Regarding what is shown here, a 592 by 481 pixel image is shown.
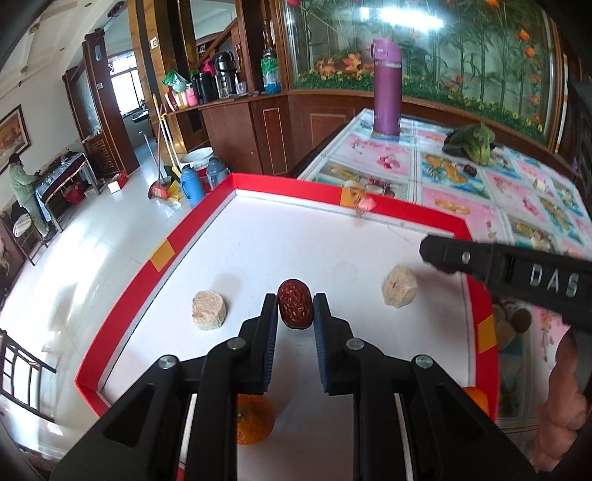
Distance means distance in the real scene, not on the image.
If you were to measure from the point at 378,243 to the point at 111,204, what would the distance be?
292.3 cm

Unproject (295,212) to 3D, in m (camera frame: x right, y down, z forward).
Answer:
(0.002, -0.033, 0.233)

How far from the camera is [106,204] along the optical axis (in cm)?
206.0

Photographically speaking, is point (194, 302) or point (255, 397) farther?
point (194, 302)

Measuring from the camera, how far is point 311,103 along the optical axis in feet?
3.882

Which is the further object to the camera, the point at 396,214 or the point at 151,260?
the point at 396,214

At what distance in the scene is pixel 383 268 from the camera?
0.586 ft

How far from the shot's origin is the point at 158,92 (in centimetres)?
134.2

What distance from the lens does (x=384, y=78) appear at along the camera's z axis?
35.1 centimetres

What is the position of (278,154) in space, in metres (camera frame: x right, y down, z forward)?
(-0.104, -0.608, 1.473)

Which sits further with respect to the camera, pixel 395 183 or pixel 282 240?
pixel 395 183

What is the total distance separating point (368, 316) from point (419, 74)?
4.609 ft

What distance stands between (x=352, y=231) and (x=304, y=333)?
0.363 feet

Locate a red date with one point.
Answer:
[294,309]

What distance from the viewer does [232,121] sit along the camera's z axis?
1297 mm

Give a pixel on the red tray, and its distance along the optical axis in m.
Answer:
(192, 229), 0.202 m

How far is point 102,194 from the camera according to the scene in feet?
7.611

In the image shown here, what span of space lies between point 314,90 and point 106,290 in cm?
184.4

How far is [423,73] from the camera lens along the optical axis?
0.853 meters
